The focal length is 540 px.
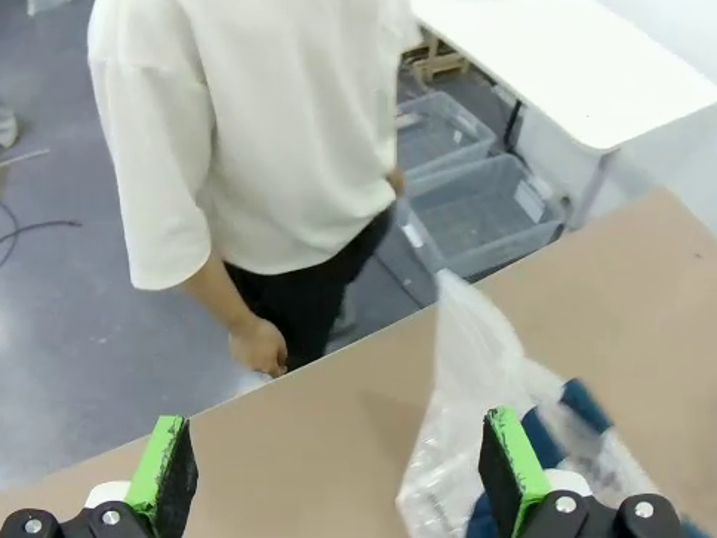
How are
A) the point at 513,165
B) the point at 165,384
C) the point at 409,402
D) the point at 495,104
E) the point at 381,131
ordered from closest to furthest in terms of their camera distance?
1. the point at 409,402
2. the point at 381,131
3. the point at 165,384
4. the point at 513,165
5. the point at 495,104

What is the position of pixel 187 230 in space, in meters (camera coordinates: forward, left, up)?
(0.531, 0.175, 0.039)

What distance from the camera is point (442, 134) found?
2.16 meters

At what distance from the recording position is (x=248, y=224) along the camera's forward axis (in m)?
0.64

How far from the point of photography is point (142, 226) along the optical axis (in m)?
0.51

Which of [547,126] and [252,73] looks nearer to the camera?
[252,73]

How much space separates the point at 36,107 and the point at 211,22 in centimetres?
247.3

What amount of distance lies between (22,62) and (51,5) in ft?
2.73

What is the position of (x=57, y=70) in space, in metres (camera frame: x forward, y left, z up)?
(2.508, 1.666, 1.099)

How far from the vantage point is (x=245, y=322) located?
0.72 metres

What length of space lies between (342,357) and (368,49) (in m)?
0.35

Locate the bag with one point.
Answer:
(467, 363)

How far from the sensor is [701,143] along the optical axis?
1361 mm

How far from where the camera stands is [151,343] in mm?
1563

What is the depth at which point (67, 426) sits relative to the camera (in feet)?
4.51

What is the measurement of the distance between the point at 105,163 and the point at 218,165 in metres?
1.76

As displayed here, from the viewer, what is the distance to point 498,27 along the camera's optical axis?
1.11m

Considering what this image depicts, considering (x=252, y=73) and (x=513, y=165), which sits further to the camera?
(x=513, y=165)
